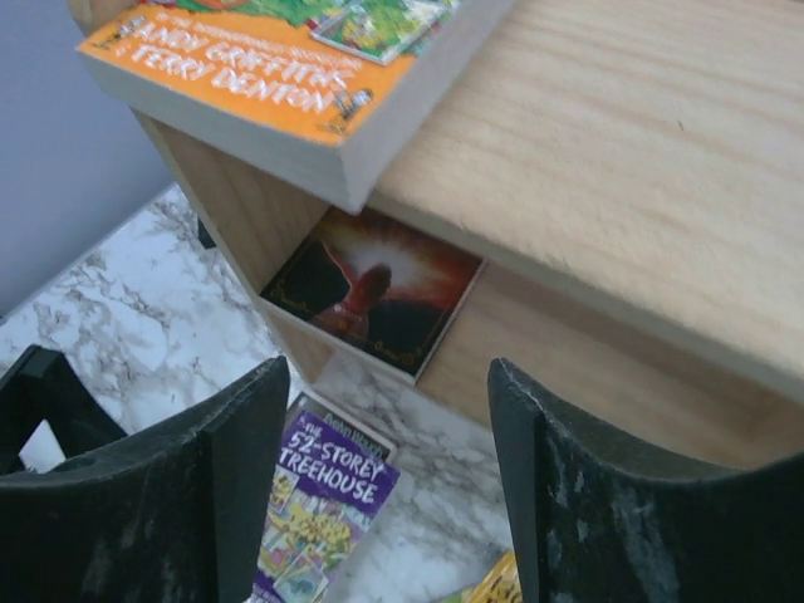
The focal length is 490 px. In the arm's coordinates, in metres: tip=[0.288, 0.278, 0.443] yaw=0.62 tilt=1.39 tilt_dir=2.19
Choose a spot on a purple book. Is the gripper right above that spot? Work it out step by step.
Purple book: pixel (331, 489)
Going straight down, the gripper lands at: (411, 525)
Error right in the picture ≈ -0.080 m
Error up in the picture ≈ 0.030 m
Picture right, in the arm's axes = (cos(yaw), sin(yaw)) = (cos(0.62), sin(0.62)) = (0.814, 0.581)
Picture up, in the arm's axes = (-sin(yaw), cos(yaw)) = (-0.581, 0.814)
Move = error right * picture right + error up * picture up = -0.080 * (0.814, 0.581) + 0.030 * (-0.581, 0.814) = (-0.083, -0.022) m
New position = tip + move = (0.288, 0.278) + (-0.083, -0.022) = (0.205, 0.256) m
Distance to move = sqrt((-0.083)^2 + (-0.022)^2) = 0.086 m
Lined up (within 0.02 m)? 0.086 >= 0.02, so no
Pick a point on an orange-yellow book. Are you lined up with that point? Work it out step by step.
Orange-yellow book: pixel (310, 91)
Going straight down, the gripper lands at: (411, 525)
Error right in the picture ≈ -0.026 m
Error up in the picture ≈ 0.092 m
Picture right, in the arm's axes = (cos(yaw), sin(yaw)) = (cos(0.62), sin(0.62)) = (0.814, 0.581)
Picture up, in the arm's axes = (-sin(yaw), cos(yaw)) = (-0.581, 0.814)
Move = error right * picture right + error up * picture up = -0.026 * (0.814, 0.581) + 0.092 * (-0.581, 0.814) = (-0.075, 0.060) m
New position = tip + move = (0.288, 0.278) + (-0.075, 0.060) = (0.213, 0.338) m
Distance to move = sqrt((-0.075)^2 + 0.060^2) = 0.096 m
Lined up (within 0.02 m)? 0.096 >= 0.02, so no
